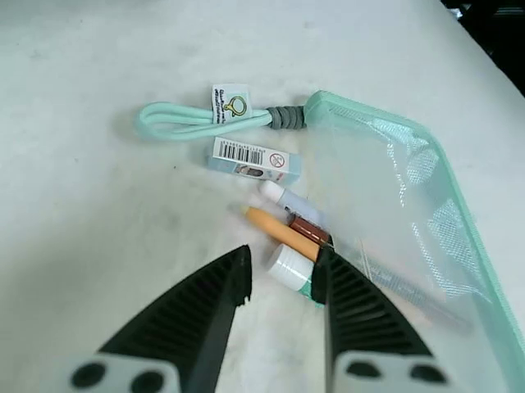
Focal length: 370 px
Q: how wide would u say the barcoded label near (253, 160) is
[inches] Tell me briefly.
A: A grasp on the barcoded label near (253, 160) requires a jaw opening of about 0.8 in.
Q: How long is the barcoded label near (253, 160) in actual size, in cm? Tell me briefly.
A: Taking its longest dimension, the barcoded label near (253, 160) measures about 5.7 cm.
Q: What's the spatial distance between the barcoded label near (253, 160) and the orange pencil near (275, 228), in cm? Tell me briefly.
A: The distance from the barcoded label near (253, 160) to the orange pencil near (275, 228) is 4.4 cm.
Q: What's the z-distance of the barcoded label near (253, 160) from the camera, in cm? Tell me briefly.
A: The barcoded label near (253, 160) appears at a camera distance of 22.6 cm.
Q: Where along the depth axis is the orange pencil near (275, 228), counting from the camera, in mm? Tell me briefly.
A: From the lens, the orange pencil near (275, 228) is about 218 mm away.
